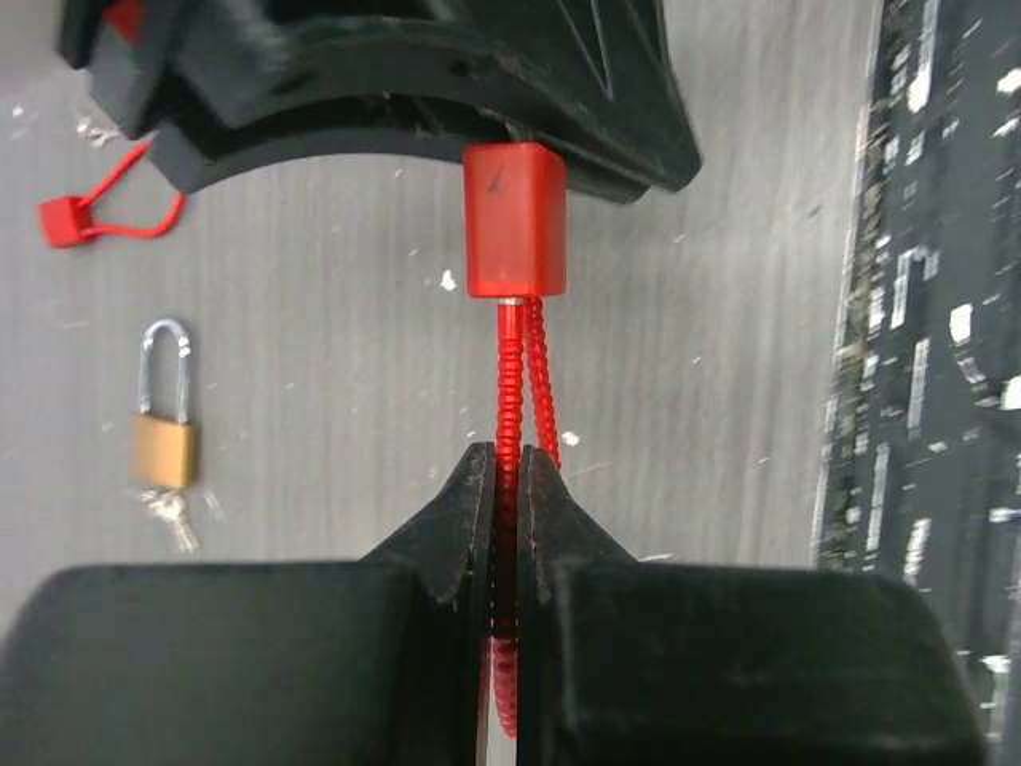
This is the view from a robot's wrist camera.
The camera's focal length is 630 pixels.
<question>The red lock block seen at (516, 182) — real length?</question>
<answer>3.1cm</answer>
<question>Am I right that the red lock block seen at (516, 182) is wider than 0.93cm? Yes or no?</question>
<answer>yes</answer>
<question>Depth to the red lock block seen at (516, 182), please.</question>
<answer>12.8cm</answer>
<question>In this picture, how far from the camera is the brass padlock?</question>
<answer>42.5cm</answer>
